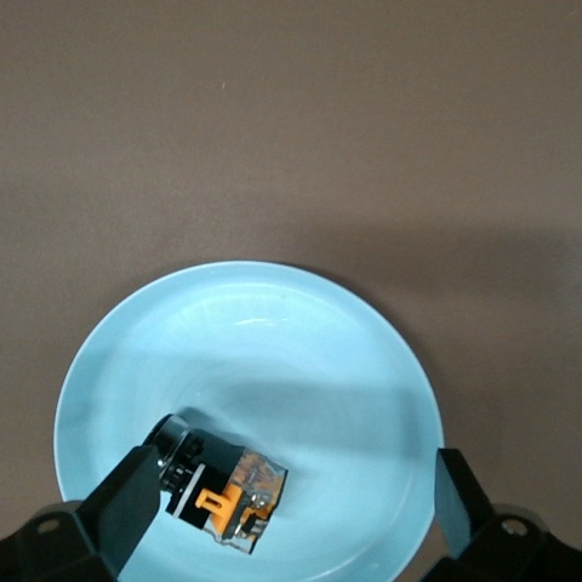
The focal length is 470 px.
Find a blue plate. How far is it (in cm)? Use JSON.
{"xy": [280, 363], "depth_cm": 23.1}
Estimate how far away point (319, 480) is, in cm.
23.7
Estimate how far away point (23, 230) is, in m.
0.23
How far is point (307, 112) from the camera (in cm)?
22.3
